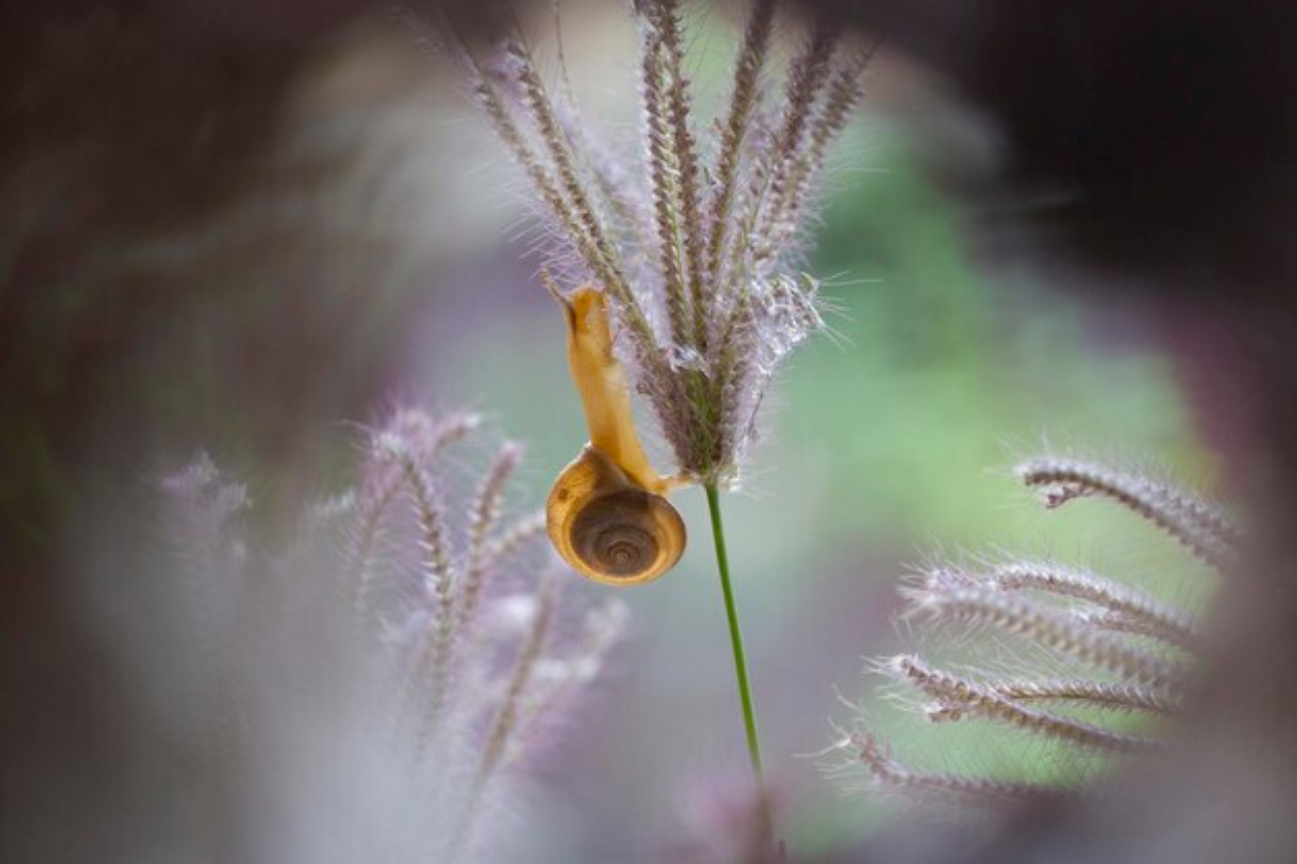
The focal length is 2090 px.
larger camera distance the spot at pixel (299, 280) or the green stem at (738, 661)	spot at pixel (299, 280)
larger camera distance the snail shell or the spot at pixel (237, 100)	spot at pixel (237, 100)
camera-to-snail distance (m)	0.224
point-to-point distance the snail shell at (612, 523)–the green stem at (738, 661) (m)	0.020
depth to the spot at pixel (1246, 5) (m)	0.235
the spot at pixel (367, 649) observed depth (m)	0.250
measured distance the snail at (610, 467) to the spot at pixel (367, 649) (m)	0.045
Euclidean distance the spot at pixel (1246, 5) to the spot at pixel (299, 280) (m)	0.121
